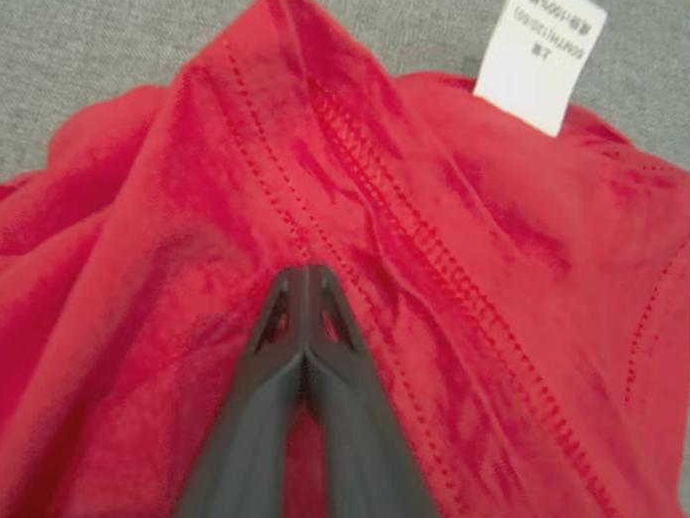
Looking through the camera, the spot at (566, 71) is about 124 millimeters away.
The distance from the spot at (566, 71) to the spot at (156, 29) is 104 millimeters.
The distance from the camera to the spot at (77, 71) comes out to 115 millimeters.
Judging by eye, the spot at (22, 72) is 112 millimeters from the camera.
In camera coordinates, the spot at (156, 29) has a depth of 122 millimeters.
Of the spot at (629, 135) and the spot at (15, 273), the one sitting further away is the spot at (629, 135).
